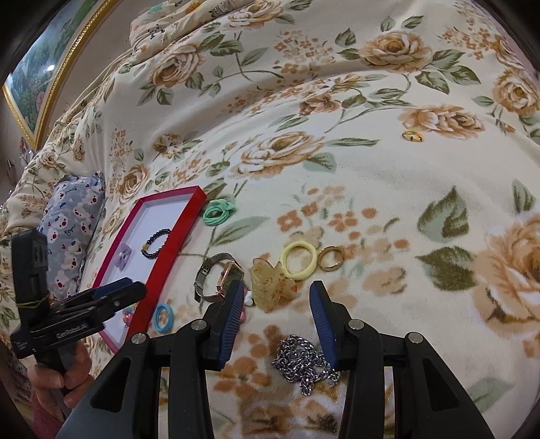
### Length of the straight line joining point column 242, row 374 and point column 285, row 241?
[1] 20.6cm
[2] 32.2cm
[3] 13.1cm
[3]

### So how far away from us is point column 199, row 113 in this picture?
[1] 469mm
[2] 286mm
[1]

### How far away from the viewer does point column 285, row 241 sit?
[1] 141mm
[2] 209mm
[2]

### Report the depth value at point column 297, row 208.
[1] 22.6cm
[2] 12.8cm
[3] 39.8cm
[1]

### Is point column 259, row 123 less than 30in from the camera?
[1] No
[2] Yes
[2]

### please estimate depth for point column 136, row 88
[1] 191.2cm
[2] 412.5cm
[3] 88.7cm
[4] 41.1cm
[4]

